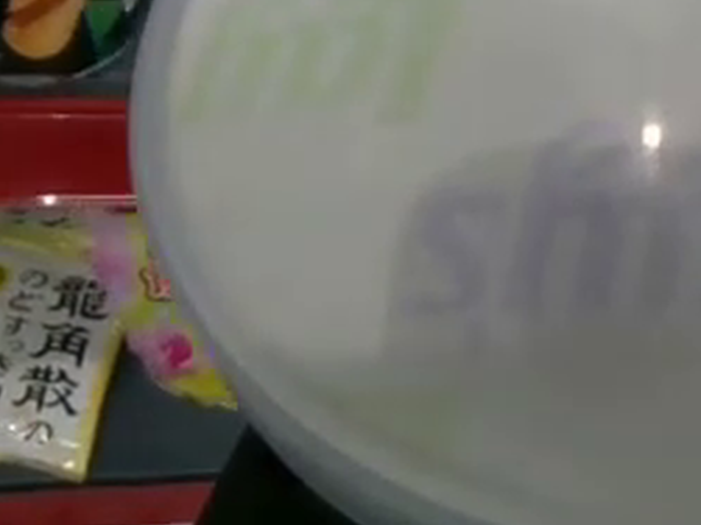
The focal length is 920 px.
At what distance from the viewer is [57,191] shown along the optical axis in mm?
333

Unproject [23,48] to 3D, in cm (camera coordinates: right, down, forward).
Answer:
(-9.9, -6.6, 29.8)

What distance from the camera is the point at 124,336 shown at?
0.72 m

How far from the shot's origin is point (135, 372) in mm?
712

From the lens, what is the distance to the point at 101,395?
693mm

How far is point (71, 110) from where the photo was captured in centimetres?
31.9

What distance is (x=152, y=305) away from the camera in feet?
2.09

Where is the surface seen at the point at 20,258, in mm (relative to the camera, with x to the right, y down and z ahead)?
(-244, -3, 731)

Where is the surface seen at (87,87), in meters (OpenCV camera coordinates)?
(-0.086, -0.058, 0.318)

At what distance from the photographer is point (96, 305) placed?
716mm

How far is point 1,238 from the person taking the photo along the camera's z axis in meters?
0.74

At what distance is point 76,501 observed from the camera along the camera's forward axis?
2.222ft
